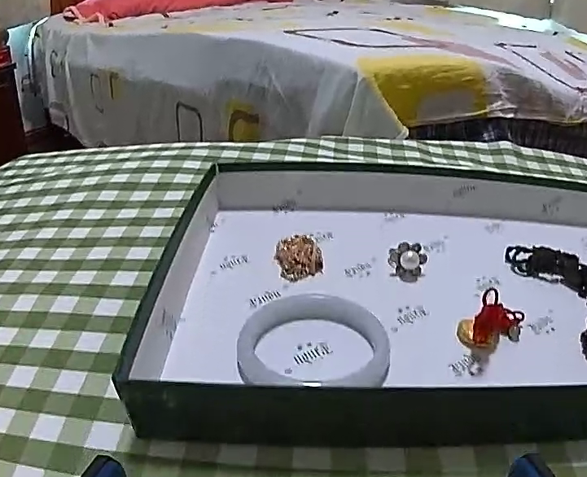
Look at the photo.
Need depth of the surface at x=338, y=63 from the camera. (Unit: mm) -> around 561 mm
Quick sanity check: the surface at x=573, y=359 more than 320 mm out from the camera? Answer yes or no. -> no
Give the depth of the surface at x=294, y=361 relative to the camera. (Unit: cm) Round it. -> around 22 cm
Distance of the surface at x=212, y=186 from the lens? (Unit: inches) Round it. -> around 13 in
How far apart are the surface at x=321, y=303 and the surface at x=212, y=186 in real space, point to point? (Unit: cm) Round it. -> around 13 cm
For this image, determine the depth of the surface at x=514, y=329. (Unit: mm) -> around 235 mm
